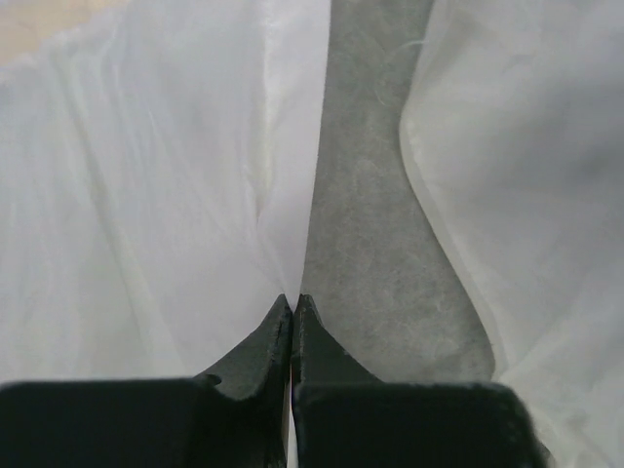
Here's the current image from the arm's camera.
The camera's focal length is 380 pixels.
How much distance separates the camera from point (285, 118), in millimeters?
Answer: 237mm
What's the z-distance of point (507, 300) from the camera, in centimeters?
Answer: 23.4cm
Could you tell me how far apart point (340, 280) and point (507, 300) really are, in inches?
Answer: 4.1in
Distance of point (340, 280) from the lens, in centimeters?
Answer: 25.4cm
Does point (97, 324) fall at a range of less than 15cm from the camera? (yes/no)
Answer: No
